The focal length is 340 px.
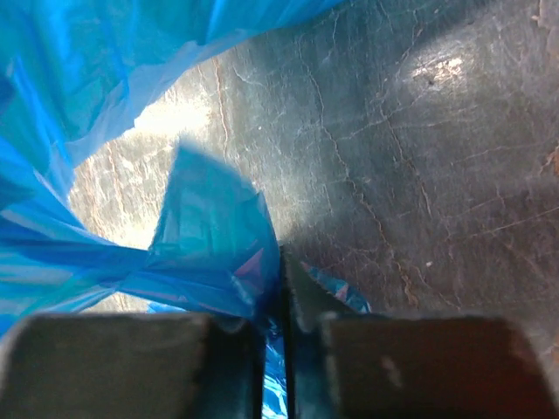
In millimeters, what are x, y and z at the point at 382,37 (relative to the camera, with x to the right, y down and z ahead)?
(39, -65, 127)

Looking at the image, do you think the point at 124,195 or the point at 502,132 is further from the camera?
the point at 124,195

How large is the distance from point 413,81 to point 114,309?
228 mm

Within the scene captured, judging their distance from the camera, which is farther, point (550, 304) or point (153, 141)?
point (153, 141)

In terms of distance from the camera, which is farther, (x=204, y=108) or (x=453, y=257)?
(x=204, y=108)

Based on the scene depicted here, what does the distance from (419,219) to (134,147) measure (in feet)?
0.529

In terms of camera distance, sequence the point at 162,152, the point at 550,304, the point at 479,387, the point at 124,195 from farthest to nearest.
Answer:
1. the point at 124,195
2. the point at 162,152
3. the point at 550,304
4. the point at 479,387

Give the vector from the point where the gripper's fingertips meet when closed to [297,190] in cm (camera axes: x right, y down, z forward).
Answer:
(1.1, -2.6, 0.4)

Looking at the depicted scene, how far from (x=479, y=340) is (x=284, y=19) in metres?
0.141

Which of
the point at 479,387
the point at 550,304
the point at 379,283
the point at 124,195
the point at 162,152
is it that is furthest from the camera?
the point at 124,195

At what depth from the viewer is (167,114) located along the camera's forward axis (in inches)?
7.30

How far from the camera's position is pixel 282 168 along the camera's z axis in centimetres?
15.5

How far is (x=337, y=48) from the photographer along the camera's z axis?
13.6 cm

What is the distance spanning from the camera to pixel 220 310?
80 mm

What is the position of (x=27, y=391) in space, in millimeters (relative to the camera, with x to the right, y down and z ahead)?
(-22, 16, 29)

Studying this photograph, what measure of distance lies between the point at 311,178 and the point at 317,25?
0.062 m

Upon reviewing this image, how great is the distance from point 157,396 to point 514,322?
13.1 centimetres

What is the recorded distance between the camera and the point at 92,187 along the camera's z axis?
22.8 cm

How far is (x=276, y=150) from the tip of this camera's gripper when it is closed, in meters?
0.045

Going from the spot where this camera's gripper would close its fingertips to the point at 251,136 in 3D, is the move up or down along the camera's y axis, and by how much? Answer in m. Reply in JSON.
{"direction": "up", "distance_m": 0.052}

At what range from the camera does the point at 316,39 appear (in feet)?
0.458

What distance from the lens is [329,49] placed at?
13.7 centimetres

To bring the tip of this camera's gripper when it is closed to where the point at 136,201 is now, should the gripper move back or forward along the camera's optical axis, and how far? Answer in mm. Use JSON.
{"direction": "forward", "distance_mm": 58}

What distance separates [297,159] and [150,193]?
98mm

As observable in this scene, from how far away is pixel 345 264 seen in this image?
0.481 feet

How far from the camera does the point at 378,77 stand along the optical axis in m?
0.130

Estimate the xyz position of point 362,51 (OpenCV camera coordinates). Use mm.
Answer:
(32, -61, 132)
